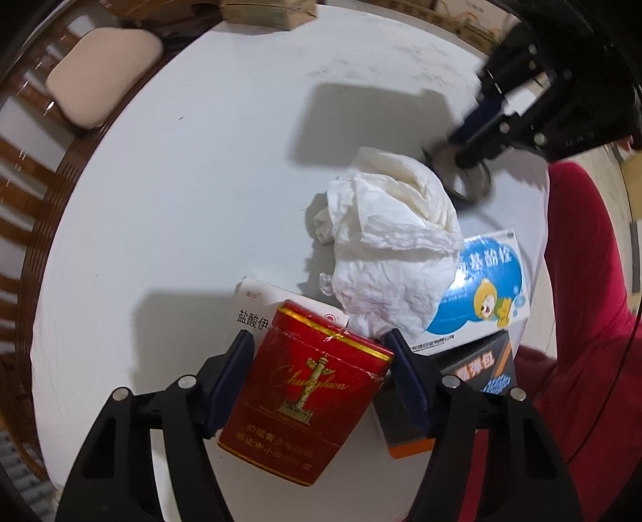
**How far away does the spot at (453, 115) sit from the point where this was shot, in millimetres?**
168 mm

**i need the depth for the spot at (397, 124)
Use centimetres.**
16.7 cm

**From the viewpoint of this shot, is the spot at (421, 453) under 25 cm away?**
yes

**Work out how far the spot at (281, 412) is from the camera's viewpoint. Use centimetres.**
9.7 cm

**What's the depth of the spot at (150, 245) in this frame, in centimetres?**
15.9 cm

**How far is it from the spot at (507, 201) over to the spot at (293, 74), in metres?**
0.224 m

